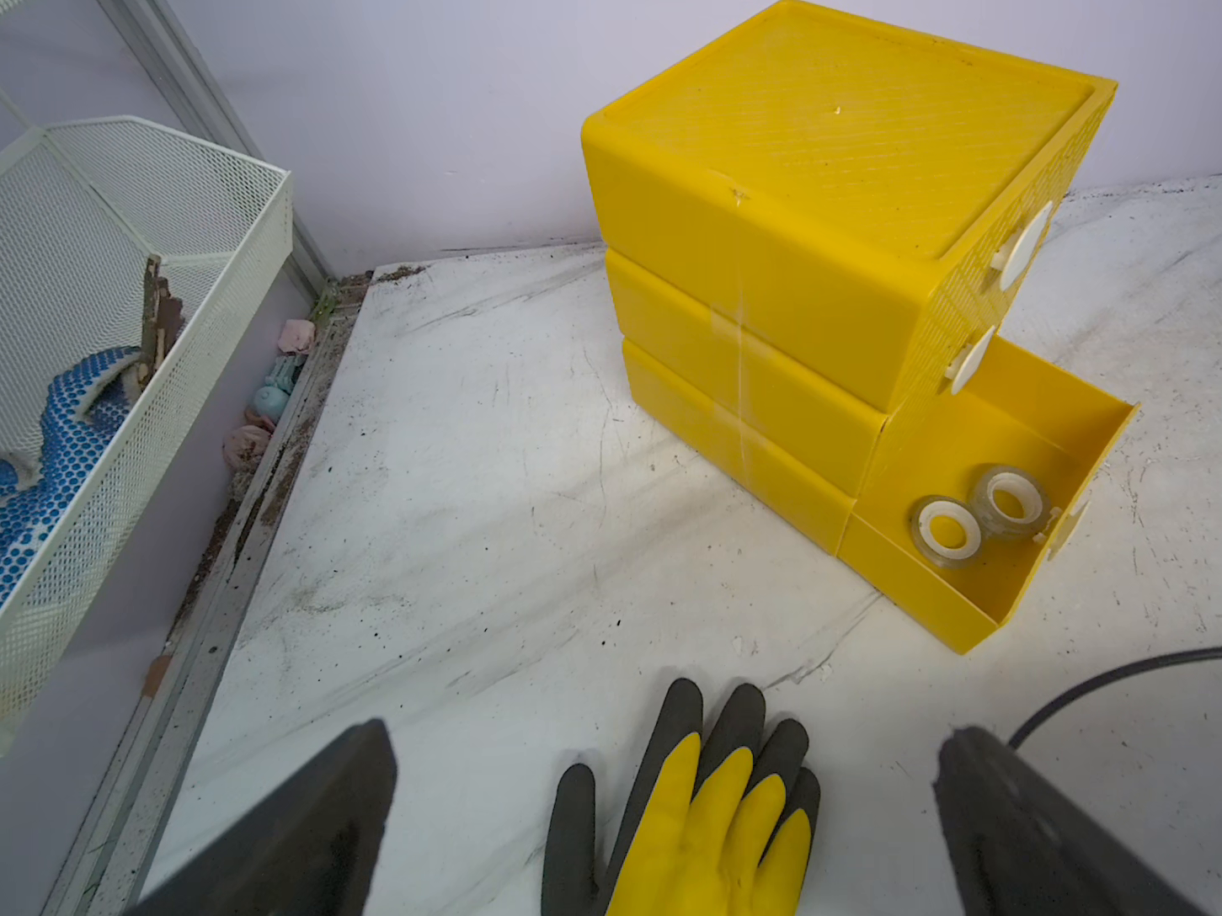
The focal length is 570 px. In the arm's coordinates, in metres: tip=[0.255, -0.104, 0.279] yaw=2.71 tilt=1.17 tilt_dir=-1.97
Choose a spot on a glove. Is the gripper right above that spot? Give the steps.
Glove: pixel (699, 884)
Where the gripper would land: (703, 879)
Gap right in the image ≈ -0.002 m
Gap up in the image ≈ -0.001 m
Image right, in the arm's axes = (cos(yaw), sin(yaw)) = (cos(2.71), sin(2.71)) = (-0.908, 0.418)
Image up, in the arm's axes = (-sin(yaw), cos(yaw)) = (-0.418, -0.908)
Move = gap right × image right + gap up × image up = -0.002 × (-0.908, 0.418) + (-0.001) × (-0.418, -0.908) = (0.002, 0.000) m
Target = tip + move = (0.255, -0.104) + (0.002, 0.000) = (0.257, -0.104) m
Distance to move = √(0.002² + 0.000²) = 0.002 m
Lined up (within 0.02 m)? 0.002 < 0.02, so yes
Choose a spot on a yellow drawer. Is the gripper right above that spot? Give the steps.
Yellow drawer: pixel (823, 176)
Where the gripper would land: (703, 879)
Gap right in the image ≈ 0.068 m
Gap up in the image ≈ 0.232 m
Image right, in the arm's axes = (cos(yaw), sin(yaw)) = (cos(2.71), sin(2.71)) = (-0.908, 0.418)
Image up, in the arm's axes = (-sin(yaw), cos(yaw)) = (-0.418, -0.908)
Move = gap right × image right + gap up × image up = 0.068 × (-0.908, 0.418) + 0.232 × (-0.418, -0.908) = (-0.159, -0.182) m
Target = tip + move = (0.255, -0.104) + (-0.159, -0.182) = (0.096, -0.286) m
Distance to move = √((-0.159)² + (-0.182)²) = 0.242 m
Lined up (within 0.02 m)? 0.242 ≥ 0.02, so no
